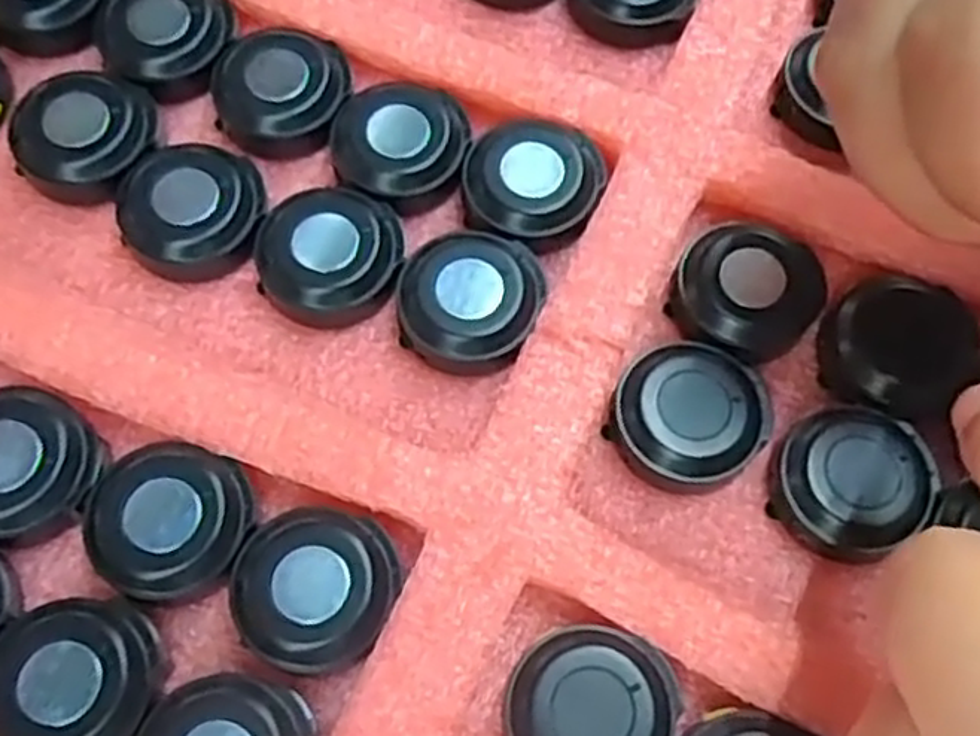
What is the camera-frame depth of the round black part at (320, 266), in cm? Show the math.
Edges: (254, 257), (404, 257)
Real size across the line of sight ~ 3.2 cm
Size in pixels = 404 - 254 = 150 px
Focal length ~ 1000 px
Depth = focal length * real size / size in pixels = 1000 * 3.2 / 150 = 21.3 cm
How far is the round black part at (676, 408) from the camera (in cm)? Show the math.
Edges: (603, 424), (773, 423)
Real size across the line of sight ~ 3.4 cm
Size in pixels = sqrt((773 - 603)**2 + (424 - 423)**2) = 170 px
Depth = focal length * real size / size in pixels = 1000 * 3.4 / 170 = 20.0 cm
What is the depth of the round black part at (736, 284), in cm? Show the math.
Edges: (679, 259), (819, 314)
Real size across the line of sight ~ 3.2 cm
Size in pixels = sqrt((819 - 679)**2 + (314 - 259)**2) = 150 px
Depth = focal length * real size / size in pixels = 1000 * 3.2 / 150 = 21.3 cm
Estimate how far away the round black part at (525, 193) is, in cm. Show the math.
Edges: (460, 184), (606, 184)
Real size across the line of sight ~ 3.2 cm
Size in pixels = 606 - 460 = 146 px
Depth = focal length * real size / size in pixels = 1000 * 3.2 / 146 = 21.9 cm
